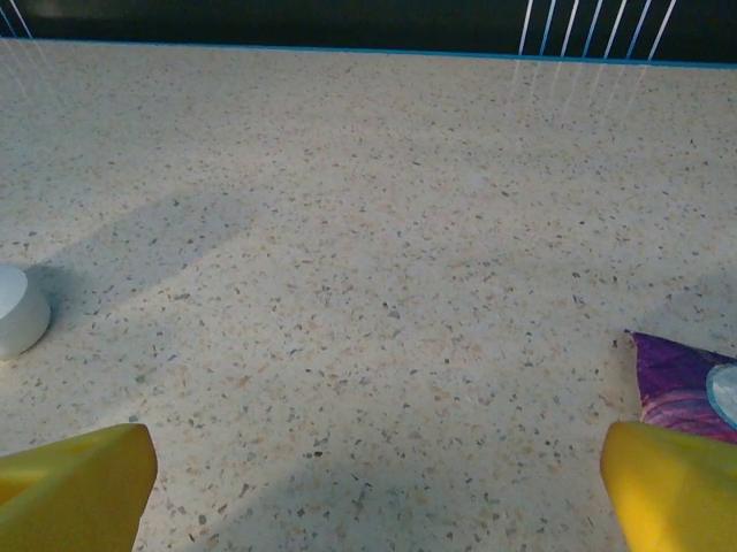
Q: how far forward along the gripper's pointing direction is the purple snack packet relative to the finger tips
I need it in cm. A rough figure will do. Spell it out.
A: Six centimetres.
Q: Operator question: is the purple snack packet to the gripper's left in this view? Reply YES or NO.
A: NO.
